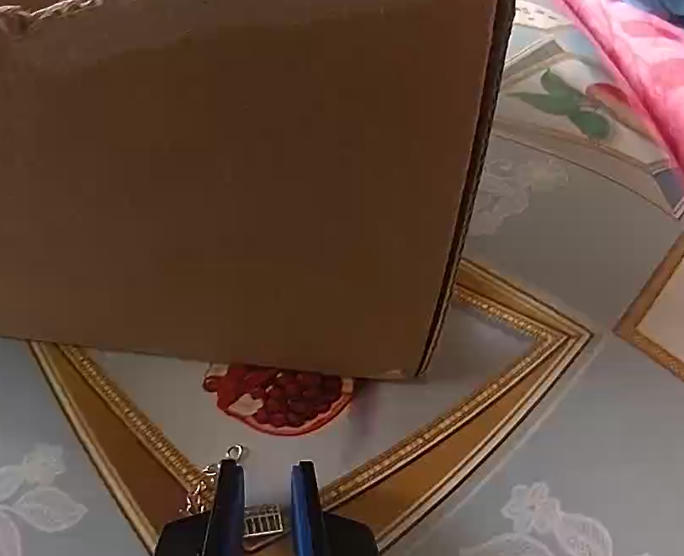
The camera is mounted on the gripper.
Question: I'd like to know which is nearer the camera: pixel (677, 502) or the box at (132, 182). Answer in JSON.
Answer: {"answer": "box at (132, 182)"}

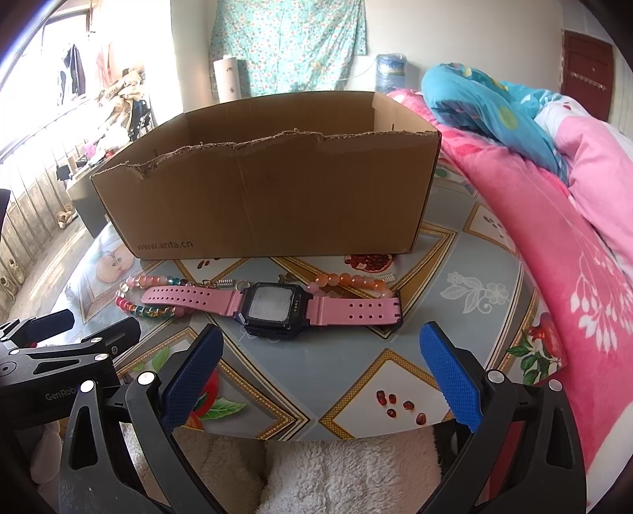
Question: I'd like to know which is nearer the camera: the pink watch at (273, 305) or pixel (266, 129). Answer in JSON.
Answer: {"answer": "pink watch at (273, 305)"}

